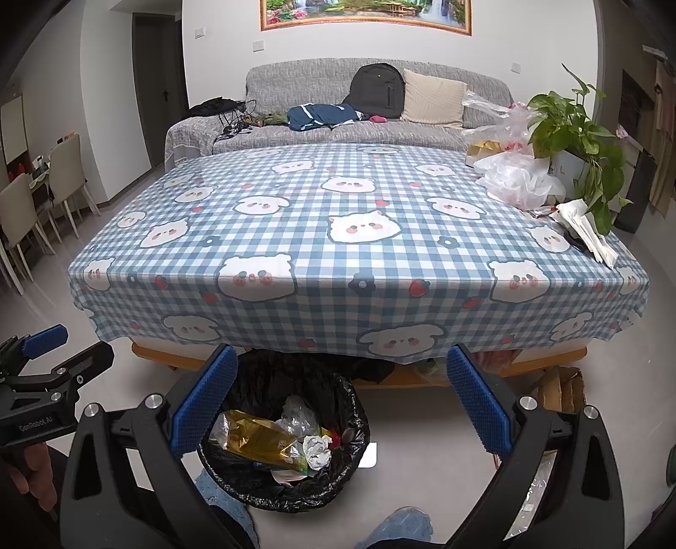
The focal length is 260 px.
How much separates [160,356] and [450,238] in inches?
27.04

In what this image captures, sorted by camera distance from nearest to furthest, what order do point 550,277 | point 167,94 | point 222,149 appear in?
point 550,277, point 222,149, point 167,94

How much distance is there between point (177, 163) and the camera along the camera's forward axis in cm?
110.5

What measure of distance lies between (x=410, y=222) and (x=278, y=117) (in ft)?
4.46

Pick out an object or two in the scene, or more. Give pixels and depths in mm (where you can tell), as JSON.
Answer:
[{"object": "potted plant", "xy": [571, 127]}, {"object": "bin", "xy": [249, 486], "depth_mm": 288}]

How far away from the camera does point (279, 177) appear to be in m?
0.52

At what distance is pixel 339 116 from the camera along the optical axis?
1.27 meters

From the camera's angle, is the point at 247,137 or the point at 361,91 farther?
the point at 361,91

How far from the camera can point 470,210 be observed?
0.41 meters

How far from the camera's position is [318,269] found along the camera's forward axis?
0.30 meters

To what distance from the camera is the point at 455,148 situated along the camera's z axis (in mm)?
1073

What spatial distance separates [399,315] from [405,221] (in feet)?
0.47

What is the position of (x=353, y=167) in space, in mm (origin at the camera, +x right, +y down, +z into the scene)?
(21, -246, 558)

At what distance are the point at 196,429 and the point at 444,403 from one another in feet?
2.22

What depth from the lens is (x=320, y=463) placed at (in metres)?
0.42

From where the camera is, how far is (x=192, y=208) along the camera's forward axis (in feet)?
1.42

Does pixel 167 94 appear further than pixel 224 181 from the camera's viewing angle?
Yes

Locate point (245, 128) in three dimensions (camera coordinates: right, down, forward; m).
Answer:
(-0.599, -0.885, 1.309)
